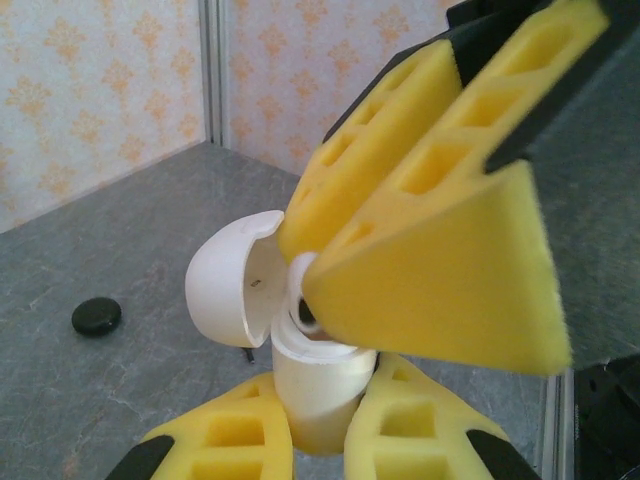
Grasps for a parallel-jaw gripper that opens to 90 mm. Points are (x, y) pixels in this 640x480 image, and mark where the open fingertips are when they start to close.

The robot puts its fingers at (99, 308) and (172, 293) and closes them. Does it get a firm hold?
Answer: No

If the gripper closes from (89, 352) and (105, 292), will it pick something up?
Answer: Yes

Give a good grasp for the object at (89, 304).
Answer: [[63, 332], [131, 309]]

